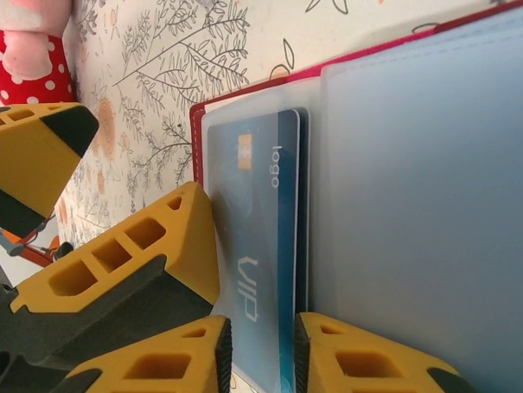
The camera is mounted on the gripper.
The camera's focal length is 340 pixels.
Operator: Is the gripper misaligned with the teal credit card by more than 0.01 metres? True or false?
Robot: True
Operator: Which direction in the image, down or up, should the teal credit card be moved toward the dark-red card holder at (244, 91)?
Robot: Up
